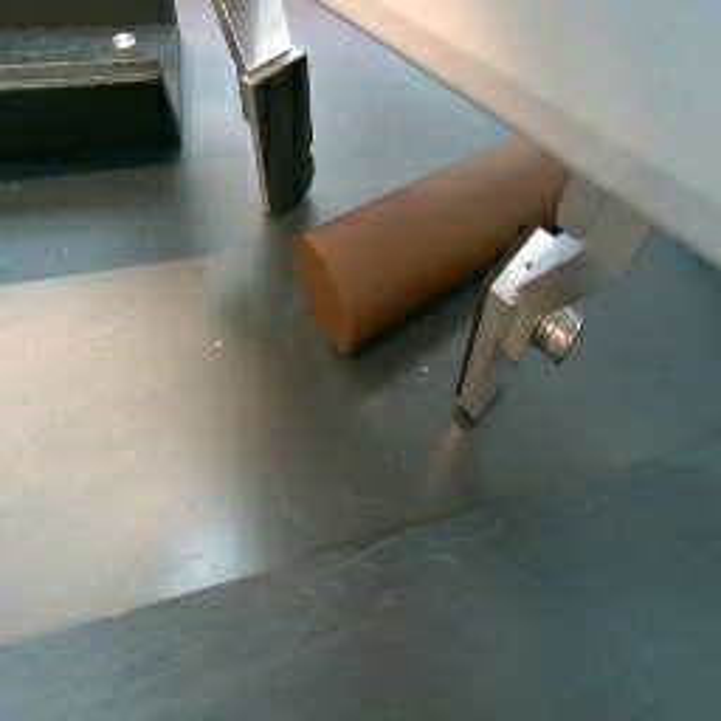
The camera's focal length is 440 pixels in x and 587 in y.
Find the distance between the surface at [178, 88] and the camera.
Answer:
0.196 metres.
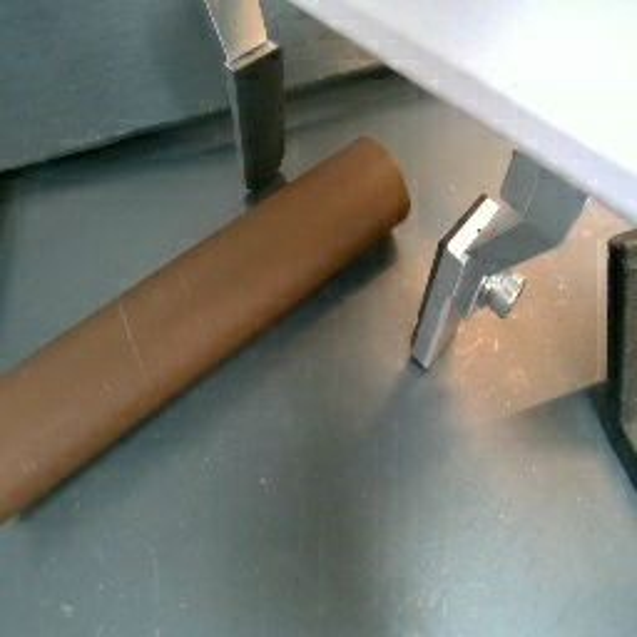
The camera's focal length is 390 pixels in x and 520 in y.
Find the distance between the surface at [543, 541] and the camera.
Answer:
0.106 metres.
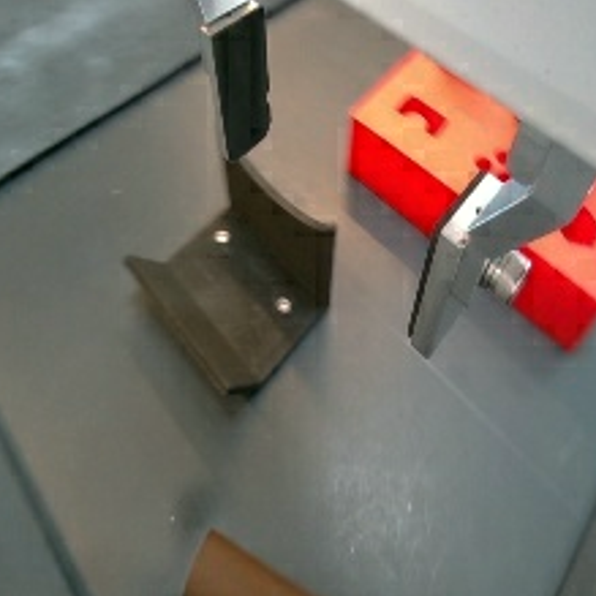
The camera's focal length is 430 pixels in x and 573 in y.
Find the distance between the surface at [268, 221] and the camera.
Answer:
0.343 metres.
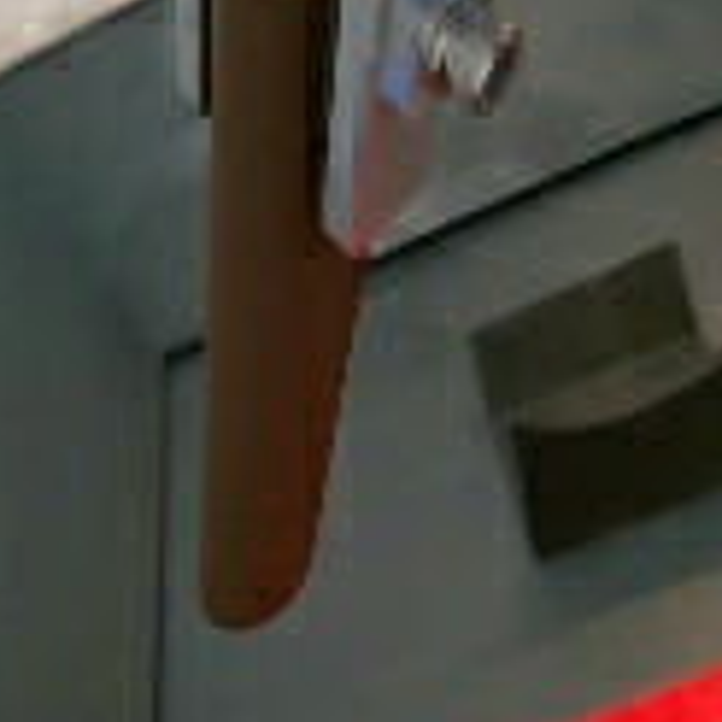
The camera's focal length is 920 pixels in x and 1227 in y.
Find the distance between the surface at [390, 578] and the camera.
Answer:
0.502 metres.
